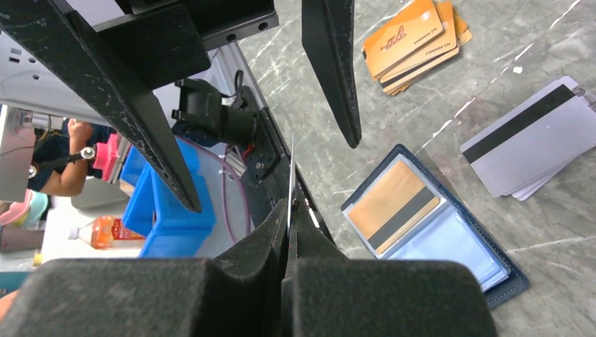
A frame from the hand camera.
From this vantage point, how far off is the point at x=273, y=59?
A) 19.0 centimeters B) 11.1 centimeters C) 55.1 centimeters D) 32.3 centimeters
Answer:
C
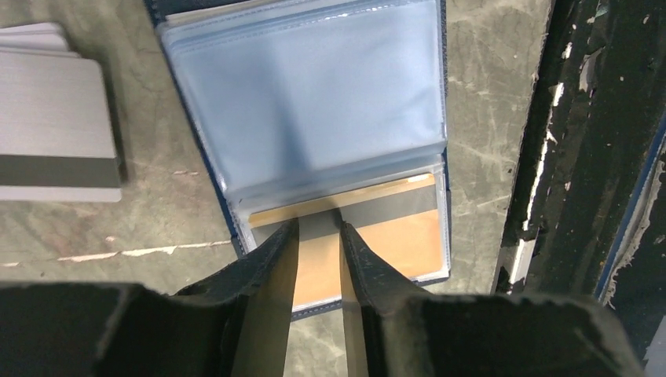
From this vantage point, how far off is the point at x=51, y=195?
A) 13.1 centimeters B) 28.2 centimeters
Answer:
A
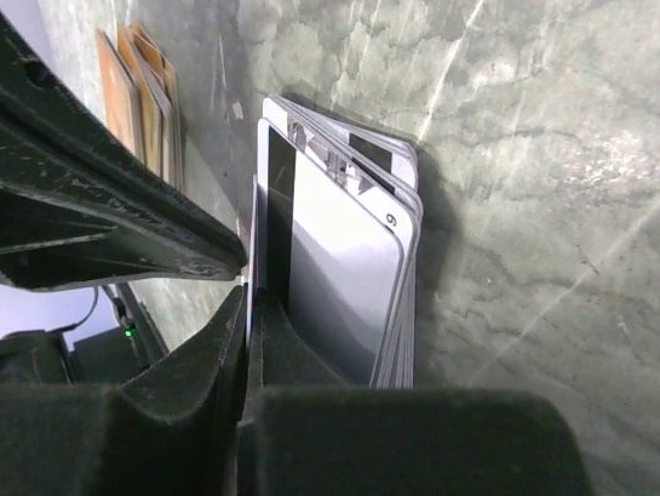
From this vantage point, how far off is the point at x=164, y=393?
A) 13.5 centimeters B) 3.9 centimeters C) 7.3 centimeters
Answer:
C
